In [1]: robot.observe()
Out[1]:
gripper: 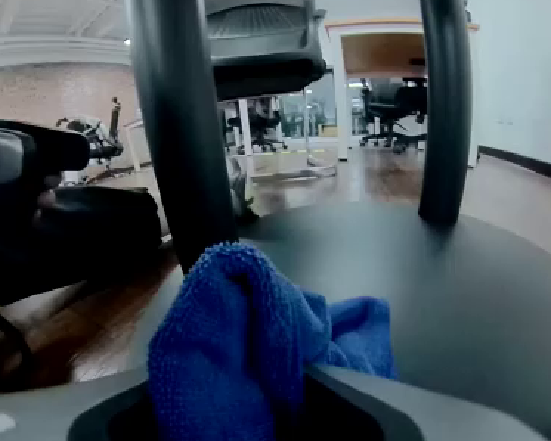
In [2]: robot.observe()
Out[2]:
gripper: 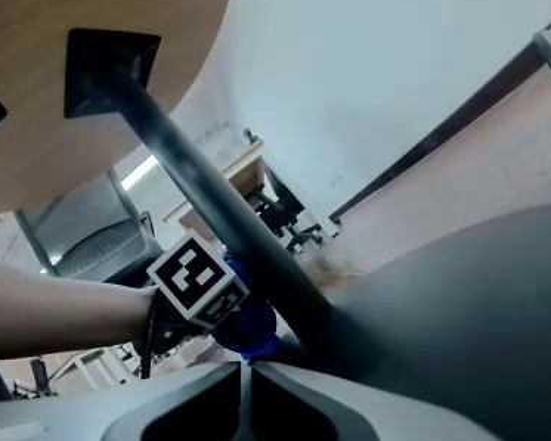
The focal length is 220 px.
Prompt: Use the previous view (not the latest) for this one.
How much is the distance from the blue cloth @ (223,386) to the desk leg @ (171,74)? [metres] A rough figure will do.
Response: about 0.22 m

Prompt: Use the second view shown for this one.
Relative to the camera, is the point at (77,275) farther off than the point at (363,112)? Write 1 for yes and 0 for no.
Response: 0

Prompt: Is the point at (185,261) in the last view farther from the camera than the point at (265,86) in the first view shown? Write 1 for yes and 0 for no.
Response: 0

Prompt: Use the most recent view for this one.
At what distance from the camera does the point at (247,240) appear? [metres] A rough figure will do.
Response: about 0.33 m

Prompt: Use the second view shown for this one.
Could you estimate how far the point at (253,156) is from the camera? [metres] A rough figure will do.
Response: about 1.37 m

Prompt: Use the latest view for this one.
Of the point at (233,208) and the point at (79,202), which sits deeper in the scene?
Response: the point at (79,202)

